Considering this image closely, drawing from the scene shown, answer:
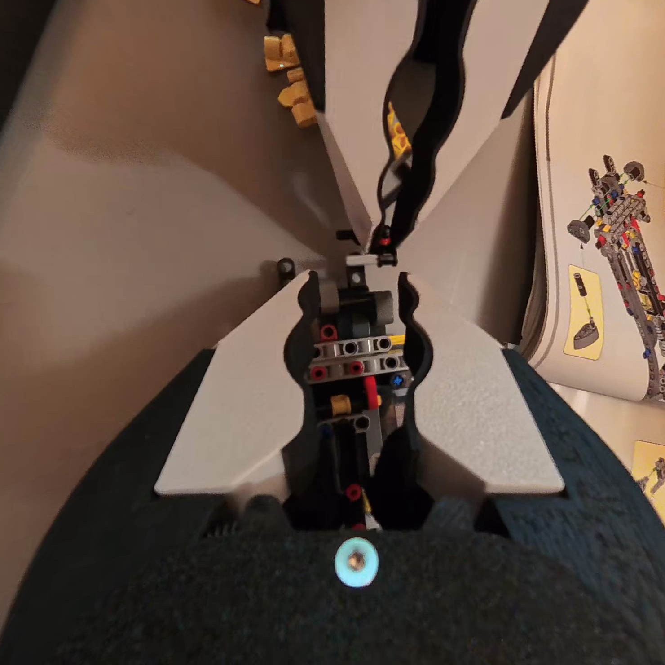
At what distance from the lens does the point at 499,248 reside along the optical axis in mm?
194

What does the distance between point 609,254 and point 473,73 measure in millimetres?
144

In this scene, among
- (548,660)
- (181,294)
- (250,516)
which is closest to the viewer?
(548,660)

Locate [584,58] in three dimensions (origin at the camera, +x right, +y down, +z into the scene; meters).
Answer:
(0.152, -0.166, 0.196)

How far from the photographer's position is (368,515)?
0.535 feet

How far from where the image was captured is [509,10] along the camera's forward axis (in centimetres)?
9.3

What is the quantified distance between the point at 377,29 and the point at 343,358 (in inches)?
4.50

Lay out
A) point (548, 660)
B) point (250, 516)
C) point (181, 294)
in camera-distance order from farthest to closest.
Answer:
point (181, 294) → point (250, 516) → point (548, 660)

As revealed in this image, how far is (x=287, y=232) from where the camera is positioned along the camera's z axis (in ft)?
0.577

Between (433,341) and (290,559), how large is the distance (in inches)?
2.41

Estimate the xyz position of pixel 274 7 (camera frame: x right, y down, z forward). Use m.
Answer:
(-0.022, -0.127, 0.137)

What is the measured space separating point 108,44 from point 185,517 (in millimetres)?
199

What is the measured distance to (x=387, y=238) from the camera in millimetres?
157

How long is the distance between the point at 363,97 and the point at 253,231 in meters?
0.086

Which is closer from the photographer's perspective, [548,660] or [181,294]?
[548,660]

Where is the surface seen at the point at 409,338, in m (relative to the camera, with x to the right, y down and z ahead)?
(0.023, 0.001, 0.104)

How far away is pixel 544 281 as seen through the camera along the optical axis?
0.573ft

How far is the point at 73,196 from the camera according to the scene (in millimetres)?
162

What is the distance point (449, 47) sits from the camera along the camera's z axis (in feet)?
0.333

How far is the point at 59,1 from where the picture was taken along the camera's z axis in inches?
6.21

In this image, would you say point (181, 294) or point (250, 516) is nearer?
point (250, 516)

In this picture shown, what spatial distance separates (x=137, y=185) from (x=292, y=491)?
153mm
